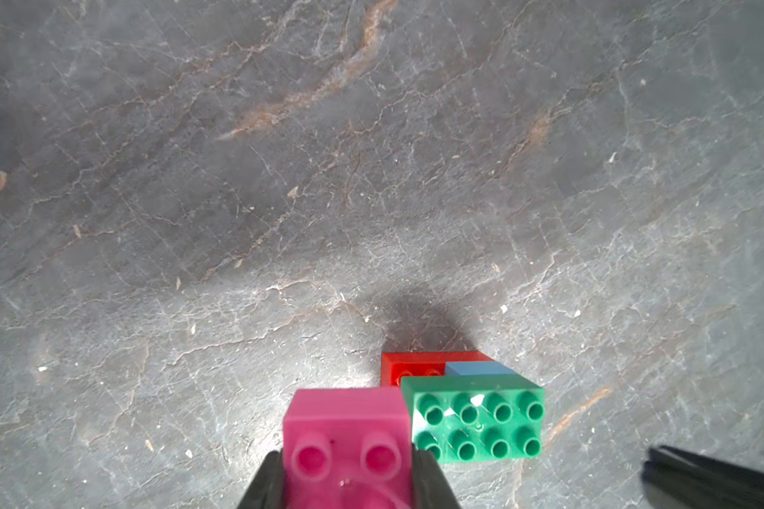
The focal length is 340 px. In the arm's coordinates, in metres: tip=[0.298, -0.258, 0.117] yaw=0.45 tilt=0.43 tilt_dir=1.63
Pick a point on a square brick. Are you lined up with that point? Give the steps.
Square brick: pixel (348, 425)
Going straight down, the gripper lands at: (344, 476)
Offset right in the picture ≈ -0.002 m
Offset up in the picture ≈ 0.020 m
Picture right, in the arm's axes = (cos(yaw), sin(yaw)) = (cos(0.45), sin(0.45)) = (0.900, 0.435)
Picture up, in the arm's axes = (-sin(yaw), cos(yaw)) = (-0.435, 0.900)
Move = offset right * picture right + offset up * picture up = -0.002 * (0.900, 0.435) + 0.020 * (-0.435, 0.900) = (-0.010, 0.017) m
Target = tip + move = (0.298, -0.258) + (-0.010, 0.017) = (0.288, -0.241) m
Length of the move = sqrt((-0.010)^2 + 0.017^2) = 0.01972 m
Lined up (within 0.02 m)? 0.01972 < 0.02, so yes
